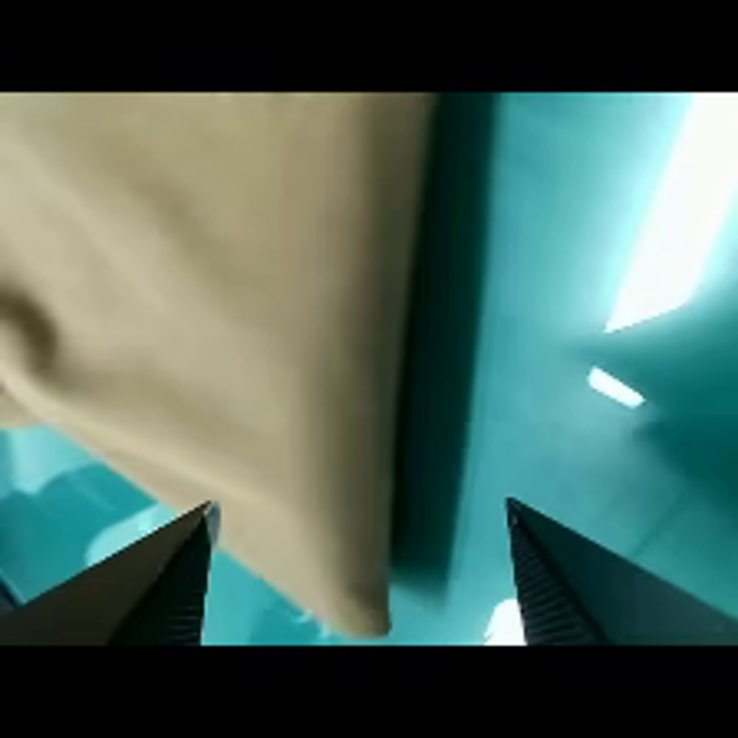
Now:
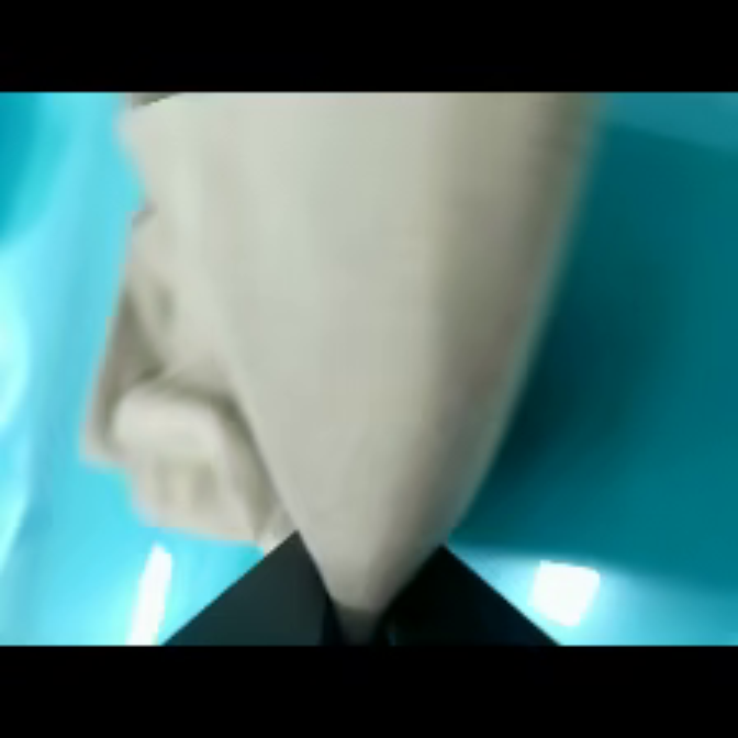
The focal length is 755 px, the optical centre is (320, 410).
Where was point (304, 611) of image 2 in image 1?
on the gripper
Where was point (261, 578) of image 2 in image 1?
on the gripper
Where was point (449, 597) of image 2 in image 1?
on the gripper
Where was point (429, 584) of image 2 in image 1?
on the gripper
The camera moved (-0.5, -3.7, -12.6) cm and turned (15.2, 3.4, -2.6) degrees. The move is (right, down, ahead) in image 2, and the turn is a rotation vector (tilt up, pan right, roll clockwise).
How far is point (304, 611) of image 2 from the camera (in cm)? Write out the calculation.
Match in image 1: it moves with the camera, so can't triangulate
Depth by eye ≈ 11.5 cm
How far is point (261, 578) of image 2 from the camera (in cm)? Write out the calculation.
Match in image 1: it moves with the camera, so can't triangulate
Depth by eye ≈ 12.5 cm
